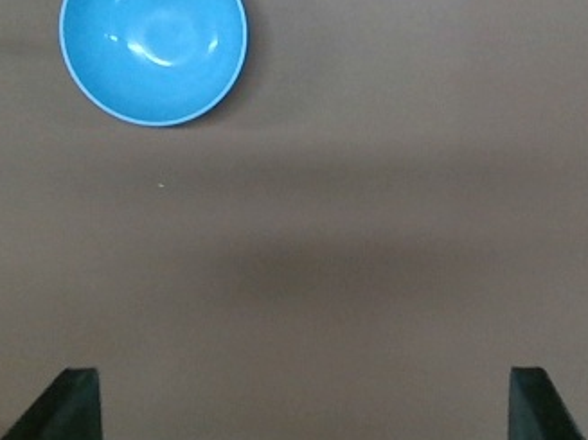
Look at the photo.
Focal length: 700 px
Q1. Lateral offset, tool tip to the blue bowl located at (x=151, y=31) (centimetres)? Round it. Answer in JSON. Use signs: + is right.
A1. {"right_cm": -14}

Q2. How far is the blue bowl located at (x=151, y=31) in front of your fingers, counting only the direction they point (centimetres)? Round it. Answer in JSON.
A2. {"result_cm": 38}

